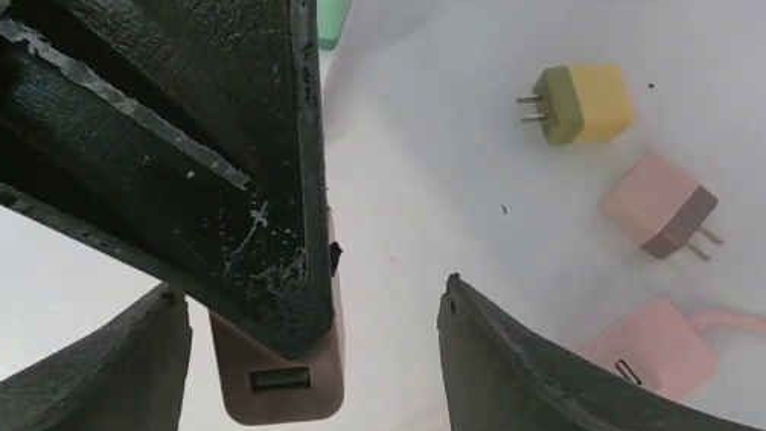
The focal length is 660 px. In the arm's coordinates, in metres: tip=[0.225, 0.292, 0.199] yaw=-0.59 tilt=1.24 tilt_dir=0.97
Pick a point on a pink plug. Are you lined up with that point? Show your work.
Pink plug: at (663, 206)
Spot straight below the gripper: (315, 290)
Error right in the image ≈ 0.188 m
Error up in the image ≈ 0.088 m
Image right, in the arm's axes = (cos(yaw), sin(yaw)) = (cos(-0.59), sin(-0.59)) = (0.831, -0.556)
Image up, in the arm's axes = (-sin(yaw), cos(yaw)) = (0.556, 0.831)
Move = error right × image right + error up × image up = 0.188 × (0.831, -0.556) + 0.088 × (0.556, 0.831) = (0.205, -0.031) m
New position = tip + move = (0.225, 0.292) + (0.205, -0.031) = (0.430, 0.261) m
Length of the move = √(0.205² + (-0.031)²) = 0.207 m
Lined up (within 0.02 m)? 0.207 ≥ 0.02, so no
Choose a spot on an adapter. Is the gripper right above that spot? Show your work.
Adapter: at (280, 387)
Spot straight below the gripper: (315, 290)
Error right in the image ≈ -0.007 m
Error up in the image ≈ -0.022 m
Image right, in the arm's axes = (cos(yaw), sin(yaw)) = (cos(-0.59), sin(-0.59)) = (0.831, -0.556)
Image up, in the arm's axes = (-sin(yaw), cos(yaw)) = (0.556, 0.831)
Move = error right × image right + error up × image up = -0.007 × (0.831, -0.556) + (-0.022) × (0.556, 0.831) = (-0.018, -0.014) m
New position = tip + move = (0.225, 0.292) + (-0.018, -0.014) = (0.207, 0.278) m
Length of the move = √((-0.018)² + (-0.014)²) = 0.023 m
Lined up (within 0.02 m)? 0.023 ≥ 0.02, so no
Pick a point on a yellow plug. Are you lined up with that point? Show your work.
Yellow plug: at (582, 104)
Spot straight below the gripper: (315, 290)
Error right in the image ≈ 0.152 m
Error up in the image ≈ 0.149 m
Image right, in the arm's axes = (cos(yaw), sin(yaw)) = (cos(-0.59), sin(-0.59)) = (0.831, -0.556)
Image up, in the arm's axes = (-sin(yaw), cos(yaw)) = (0.556, 0.831)
Move = error right × image right + error up × image up = 0.152 × (0.831, -0.556) + 0.149 × (0.556, 0.831) = (0.209, 0.039) m
New position = tip + move = (0.225, 0.292) + (0.209, 0.039) = (0.434, 0.331) m
Length of the move = √(0.209² + 0.039²) = 0.213 m
Lined up (within 0.02 m)? 0.213 ≥ 0.02, so no
